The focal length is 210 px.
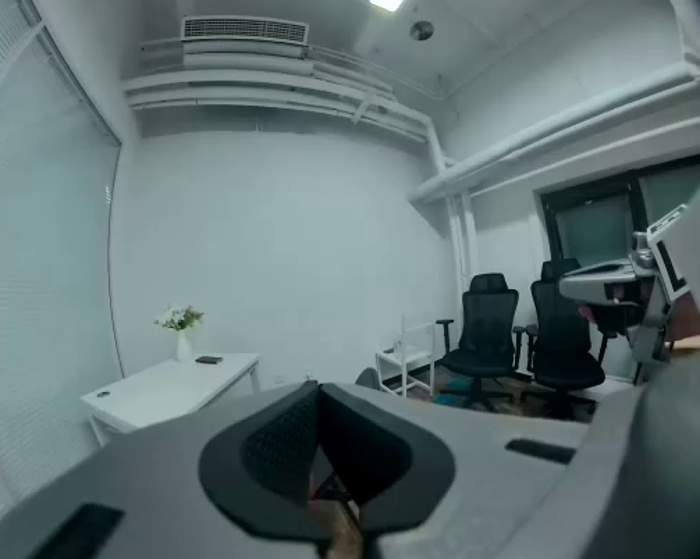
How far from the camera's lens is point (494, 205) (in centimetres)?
197.5

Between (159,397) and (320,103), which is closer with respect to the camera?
(159,397)

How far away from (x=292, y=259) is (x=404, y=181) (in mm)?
1663

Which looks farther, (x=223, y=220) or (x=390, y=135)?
(x=390, y=135)

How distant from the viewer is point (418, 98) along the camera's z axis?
2.030 m

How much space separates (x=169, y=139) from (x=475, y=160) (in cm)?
273.8

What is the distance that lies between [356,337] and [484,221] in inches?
71.61

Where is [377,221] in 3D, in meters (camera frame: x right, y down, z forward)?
(0.297, -0.603, 2.173)

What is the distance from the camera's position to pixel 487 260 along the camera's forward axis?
2087 millimetres

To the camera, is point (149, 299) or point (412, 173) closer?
point (149, 299)

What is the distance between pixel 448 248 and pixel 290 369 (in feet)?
7.751

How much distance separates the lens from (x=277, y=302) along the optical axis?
5.472 ft

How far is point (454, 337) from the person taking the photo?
2583 mm

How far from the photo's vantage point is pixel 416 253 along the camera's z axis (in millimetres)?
2383

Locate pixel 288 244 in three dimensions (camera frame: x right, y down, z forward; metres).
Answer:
(-0.524, -0.311, 1.743)

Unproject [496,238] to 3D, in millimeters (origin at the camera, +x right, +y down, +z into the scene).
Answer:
(1527, -424, 2001)

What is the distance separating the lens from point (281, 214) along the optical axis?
5.678 feet

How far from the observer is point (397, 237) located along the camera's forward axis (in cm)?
227.1

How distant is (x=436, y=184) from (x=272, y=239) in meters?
1.691

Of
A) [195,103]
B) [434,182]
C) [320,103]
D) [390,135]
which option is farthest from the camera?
[390,135]

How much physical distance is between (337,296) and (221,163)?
1.615 metres

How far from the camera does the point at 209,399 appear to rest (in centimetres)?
63.5

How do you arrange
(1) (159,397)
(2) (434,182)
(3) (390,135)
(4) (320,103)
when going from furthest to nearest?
(3) (390,135) > (2) (434,182) > (4) (320,103) > (1) (159,397)
